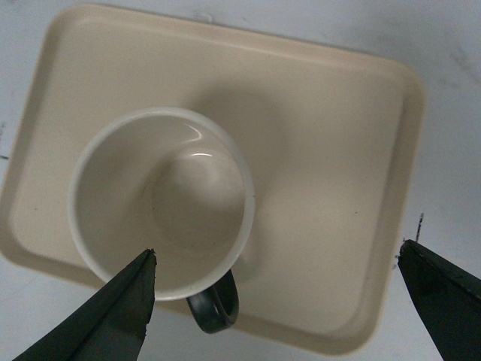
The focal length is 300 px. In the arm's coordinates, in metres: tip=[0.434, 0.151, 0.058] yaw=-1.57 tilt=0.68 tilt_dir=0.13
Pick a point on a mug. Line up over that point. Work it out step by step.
Mug: at (162, 183)
Spot straight below the gripper: (266, 238)
Offset right in the picture ≈ -0.081 m
Offset up in the picture ≈ 0.041 m
Picture right, in the arm's axes = (cos(yaw), sin(yaw)) = (cos(-1.57), sin(-1.57)) = (0.001, -1.000)
Picture up, in the arm's axes = (-sin(yaw), cos(yaw)) = (1.000, 0.001)
Move = offset right · picture right + offset up · picture up = -0.081 · (0.001, -1.000) + 0.041 · (1.000, 0.001) = (0.041, 0.081) m
Target = tip + move = (0.434, 0.151) + (0.041, 0.081) = (0.475, 0.232) m
Distance to move = √(0.041² + 0.081²) = 0.091 m
Lined up before moving (within 0.02 m)? 0.091 ≥ 0.02, so no
